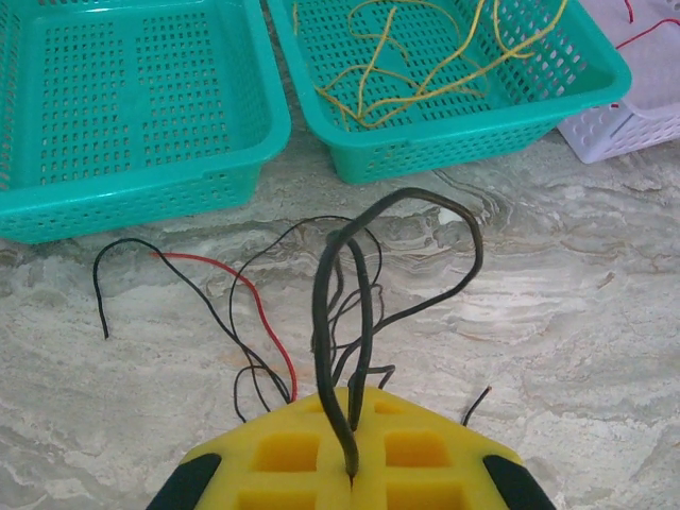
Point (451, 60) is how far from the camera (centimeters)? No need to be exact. About 45 cm.
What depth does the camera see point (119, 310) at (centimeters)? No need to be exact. About 32 cm.
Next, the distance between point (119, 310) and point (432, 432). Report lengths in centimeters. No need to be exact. About 32 cm.
